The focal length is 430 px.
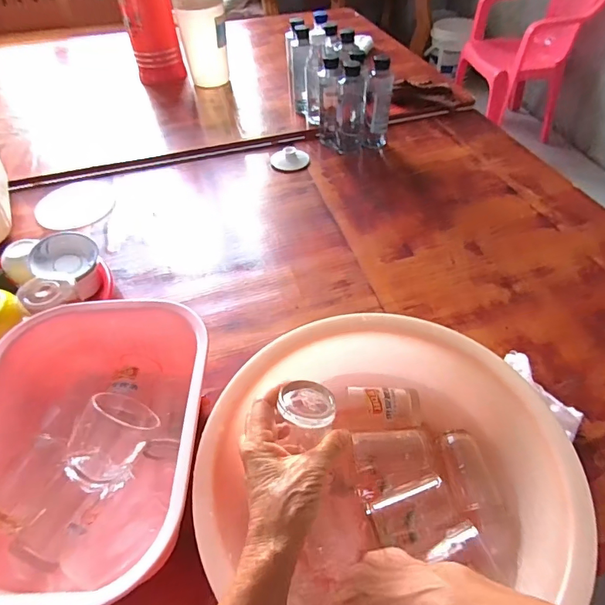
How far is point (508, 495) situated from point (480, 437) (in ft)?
0.193

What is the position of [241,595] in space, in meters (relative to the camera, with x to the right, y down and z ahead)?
(-0.039, 0.188, 0.276)

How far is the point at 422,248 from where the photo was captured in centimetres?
70.7

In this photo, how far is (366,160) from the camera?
2.964 feet

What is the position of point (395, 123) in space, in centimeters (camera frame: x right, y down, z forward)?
(22.1, -42.5, 102.0)

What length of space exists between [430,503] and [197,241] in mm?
556

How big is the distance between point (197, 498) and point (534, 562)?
0.290 metres

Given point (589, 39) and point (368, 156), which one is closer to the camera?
point (368, 156)

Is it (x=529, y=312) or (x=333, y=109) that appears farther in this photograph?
(x=333, y=109)

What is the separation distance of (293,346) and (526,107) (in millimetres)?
2048

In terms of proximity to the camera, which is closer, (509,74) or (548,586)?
(548,586)

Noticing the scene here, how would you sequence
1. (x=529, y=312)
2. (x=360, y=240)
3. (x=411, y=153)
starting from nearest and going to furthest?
(x=529, y=312) → (x=360, y=240) → (x=411, y=153)

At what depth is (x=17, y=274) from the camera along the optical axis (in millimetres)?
639

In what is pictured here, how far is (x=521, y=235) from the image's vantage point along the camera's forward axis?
0.708 metres

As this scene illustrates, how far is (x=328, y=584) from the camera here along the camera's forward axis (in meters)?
0.387

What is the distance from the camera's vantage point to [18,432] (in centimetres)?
46.9

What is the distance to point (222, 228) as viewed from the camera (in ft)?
2.576

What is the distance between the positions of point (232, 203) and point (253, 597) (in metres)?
0.678

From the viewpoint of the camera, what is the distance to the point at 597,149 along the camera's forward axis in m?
1.622

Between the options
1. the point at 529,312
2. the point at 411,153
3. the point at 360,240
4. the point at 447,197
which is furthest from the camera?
the point at 411,153

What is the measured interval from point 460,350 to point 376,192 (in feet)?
1.472

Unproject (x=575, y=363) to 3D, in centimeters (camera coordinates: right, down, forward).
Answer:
(35.6, 7.9, 55.9)

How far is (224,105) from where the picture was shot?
106.7 cm
